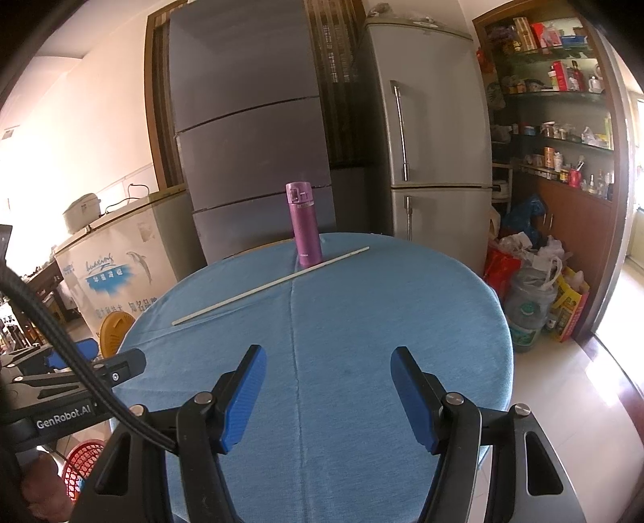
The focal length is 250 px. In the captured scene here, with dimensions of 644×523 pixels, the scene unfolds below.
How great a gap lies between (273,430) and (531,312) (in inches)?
45.18

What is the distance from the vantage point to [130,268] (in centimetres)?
99.3

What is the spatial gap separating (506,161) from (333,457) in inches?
69.60

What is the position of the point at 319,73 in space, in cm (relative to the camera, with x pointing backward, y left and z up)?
(-114.7, 4.6, 134.5)

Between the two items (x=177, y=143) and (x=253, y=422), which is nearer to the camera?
(x=253, y=422)

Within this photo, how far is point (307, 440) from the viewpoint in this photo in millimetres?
253

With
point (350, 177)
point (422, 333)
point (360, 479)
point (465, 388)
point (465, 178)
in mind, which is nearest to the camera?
point (360, 479)

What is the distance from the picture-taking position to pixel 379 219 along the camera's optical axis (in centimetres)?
124.7

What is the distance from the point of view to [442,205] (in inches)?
35.95

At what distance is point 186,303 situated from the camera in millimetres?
573

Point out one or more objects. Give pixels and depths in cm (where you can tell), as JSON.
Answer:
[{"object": "red basket", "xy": [81, 463]}, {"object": "long thin white stick", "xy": [270, 285], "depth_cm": 59.3}, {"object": "blue cloth", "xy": [342, 322], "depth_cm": 44.1}, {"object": "upright purple flask", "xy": [304, 223], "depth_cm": 59.3}, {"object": "water jug", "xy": [527, 306]}]

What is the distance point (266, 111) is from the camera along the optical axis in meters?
0.688

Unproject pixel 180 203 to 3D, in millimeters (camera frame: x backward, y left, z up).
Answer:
(-1109, 784, 434)

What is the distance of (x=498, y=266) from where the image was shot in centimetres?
101.3

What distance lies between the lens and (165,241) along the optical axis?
973 millimetres

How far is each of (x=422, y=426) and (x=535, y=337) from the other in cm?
128.3

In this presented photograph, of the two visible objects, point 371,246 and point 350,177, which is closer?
point 371,246

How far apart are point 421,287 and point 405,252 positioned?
0.184 metres
